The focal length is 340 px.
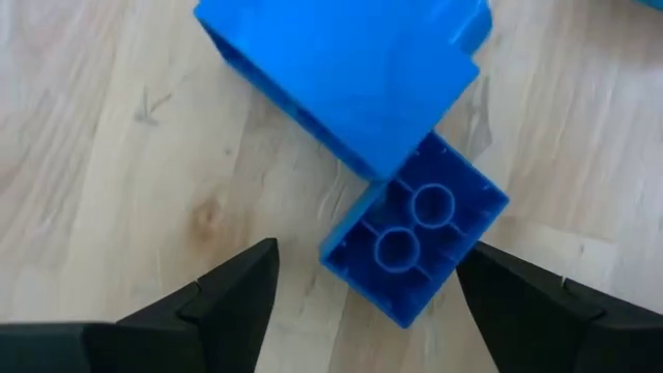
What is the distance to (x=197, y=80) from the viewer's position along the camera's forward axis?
0.364 feet

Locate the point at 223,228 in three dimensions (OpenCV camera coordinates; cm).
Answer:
(-3.8, 1.3, 11.3)

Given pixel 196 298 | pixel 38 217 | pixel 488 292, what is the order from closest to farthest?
pixel 196 298 < pixel 488 292 < pixel 38 217

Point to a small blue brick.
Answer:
[415, 233]

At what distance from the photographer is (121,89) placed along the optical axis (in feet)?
0.359

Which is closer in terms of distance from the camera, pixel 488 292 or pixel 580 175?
pixel 488 292

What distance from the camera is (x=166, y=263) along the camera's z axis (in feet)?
0.369

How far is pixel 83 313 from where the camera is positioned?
0.111 metres

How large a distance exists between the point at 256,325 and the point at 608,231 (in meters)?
0.129

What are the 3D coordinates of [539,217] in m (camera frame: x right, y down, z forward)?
(0.074, 0.010, 0.121)

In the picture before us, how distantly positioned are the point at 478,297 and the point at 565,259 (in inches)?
2.13

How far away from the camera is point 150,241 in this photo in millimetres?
112

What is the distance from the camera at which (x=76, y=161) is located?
10.9 cm

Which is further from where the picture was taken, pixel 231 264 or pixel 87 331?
pixel 231 264

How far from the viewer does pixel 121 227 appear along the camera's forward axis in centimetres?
11.1

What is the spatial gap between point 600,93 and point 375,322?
0.116 meters

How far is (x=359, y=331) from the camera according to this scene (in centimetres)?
11.8

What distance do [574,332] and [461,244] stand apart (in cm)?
3.4
